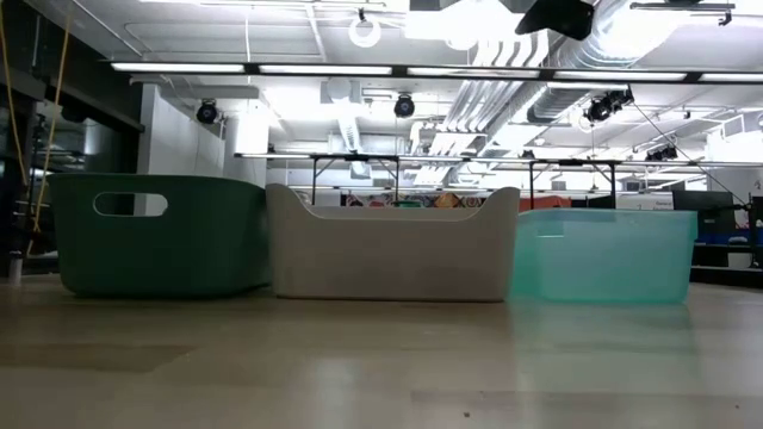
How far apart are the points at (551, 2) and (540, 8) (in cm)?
1.4
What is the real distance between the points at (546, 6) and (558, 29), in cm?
6.5
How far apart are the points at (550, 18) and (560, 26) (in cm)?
7.5
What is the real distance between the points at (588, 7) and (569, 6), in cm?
4.7
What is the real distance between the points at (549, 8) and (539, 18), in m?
0.017
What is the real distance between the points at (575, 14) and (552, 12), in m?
0.028
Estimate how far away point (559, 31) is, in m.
0.468
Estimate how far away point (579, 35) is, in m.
0.448
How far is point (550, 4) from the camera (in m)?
0.413
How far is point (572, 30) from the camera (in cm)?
46.1
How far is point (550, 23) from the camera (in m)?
0.410
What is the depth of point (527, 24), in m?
0.406
